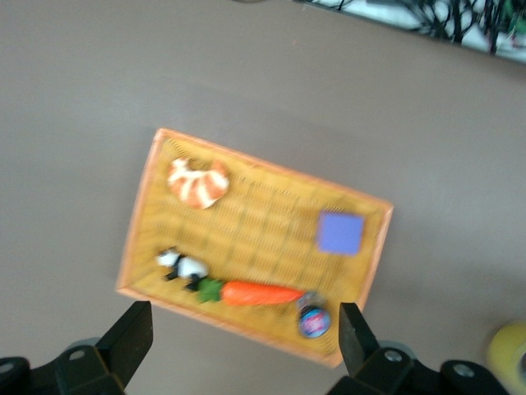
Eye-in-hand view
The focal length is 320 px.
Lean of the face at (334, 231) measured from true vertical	86 deg
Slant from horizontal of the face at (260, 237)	1 deg
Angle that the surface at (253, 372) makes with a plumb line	90 deg
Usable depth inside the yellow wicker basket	6.1 cm
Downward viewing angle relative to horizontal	85 deg
